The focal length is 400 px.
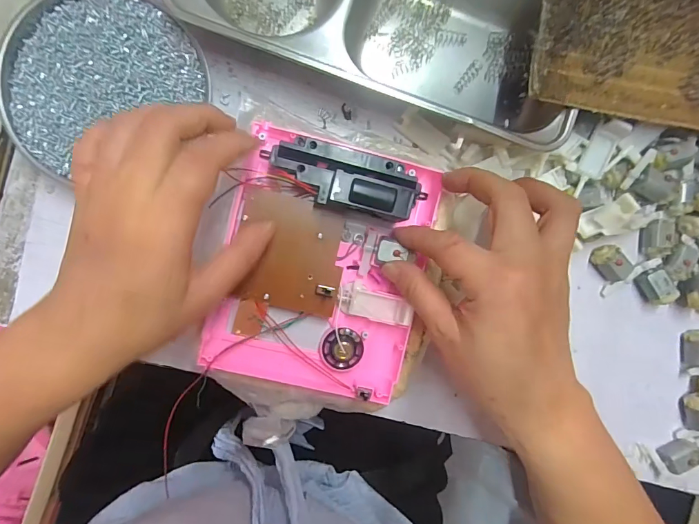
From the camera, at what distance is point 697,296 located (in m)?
0.319

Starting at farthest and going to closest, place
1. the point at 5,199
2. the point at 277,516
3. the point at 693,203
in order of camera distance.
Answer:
the point at 693,203, the point at 5,199, the point at 277,516

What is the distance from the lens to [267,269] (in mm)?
261

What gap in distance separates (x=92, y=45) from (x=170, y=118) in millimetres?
131

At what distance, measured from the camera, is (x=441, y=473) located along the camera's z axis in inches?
17.39

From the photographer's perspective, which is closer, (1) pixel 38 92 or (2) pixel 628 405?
(1) pixel 38 92

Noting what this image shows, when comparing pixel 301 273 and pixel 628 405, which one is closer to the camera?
pixel 301 273

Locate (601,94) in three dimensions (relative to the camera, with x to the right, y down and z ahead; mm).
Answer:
(168, -112, 275)

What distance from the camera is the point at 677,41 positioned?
0.281 meters

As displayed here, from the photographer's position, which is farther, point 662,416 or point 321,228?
point 662,416

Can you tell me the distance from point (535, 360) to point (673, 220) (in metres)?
0.220

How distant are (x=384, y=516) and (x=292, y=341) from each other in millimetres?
193

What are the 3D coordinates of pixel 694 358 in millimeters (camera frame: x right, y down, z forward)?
(277, 78, 334)

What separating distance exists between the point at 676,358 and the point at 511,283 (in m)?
0.240

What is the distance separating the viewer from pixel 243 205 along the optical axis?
0.838ft

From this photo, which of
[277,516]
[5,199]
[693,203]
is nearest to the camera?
[277,516]

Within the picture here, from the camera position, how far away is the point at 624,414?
341mm

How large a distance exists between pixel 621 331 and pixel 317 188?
27.9cm

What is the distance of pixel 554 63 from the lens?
26.7cm

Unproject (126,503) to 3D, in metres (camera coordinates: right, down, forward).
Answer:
(-0.168, 0.182, 0.290)

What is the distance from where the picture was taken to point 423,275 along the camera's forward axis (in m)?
0.247

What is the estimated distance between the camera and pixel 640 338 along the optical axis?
338 millimetres

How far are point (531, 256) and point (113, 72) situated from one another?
29.5cm
